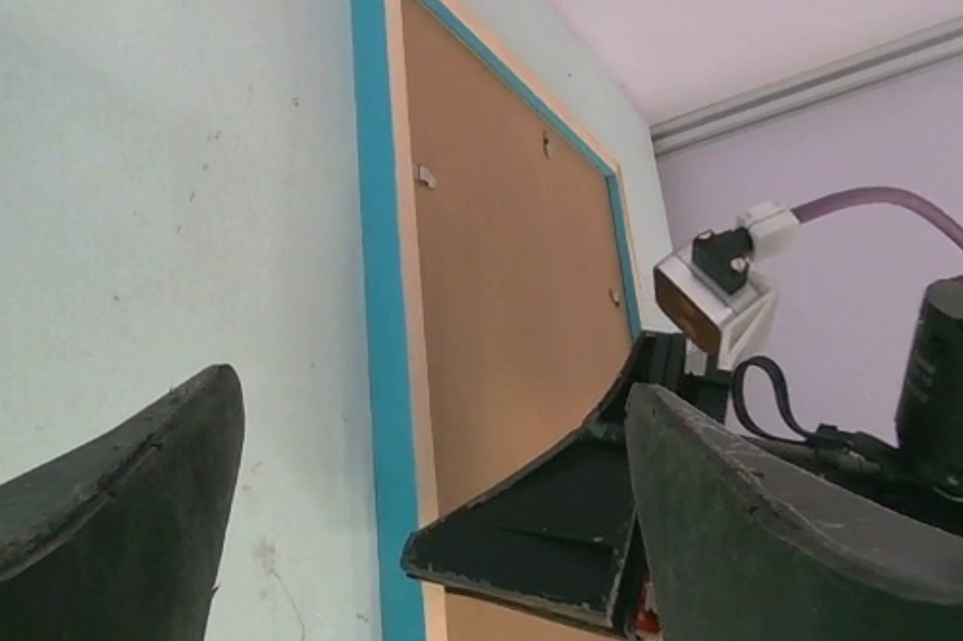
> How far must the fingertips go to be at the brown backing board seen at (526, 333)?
33.8 cm
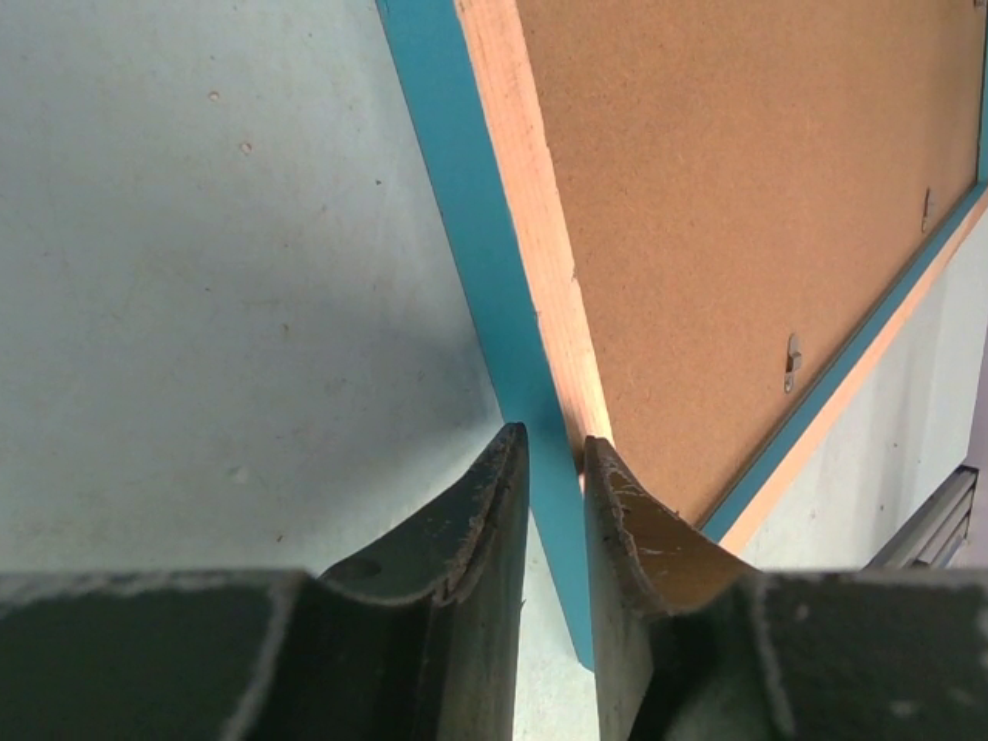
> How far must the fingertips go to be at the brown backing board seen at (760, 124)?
13.5 cm
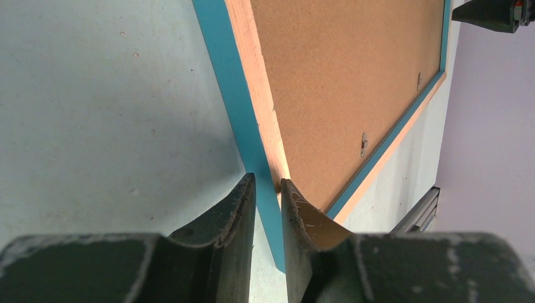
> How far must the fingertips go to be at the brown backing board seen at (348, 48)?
13.3 cm
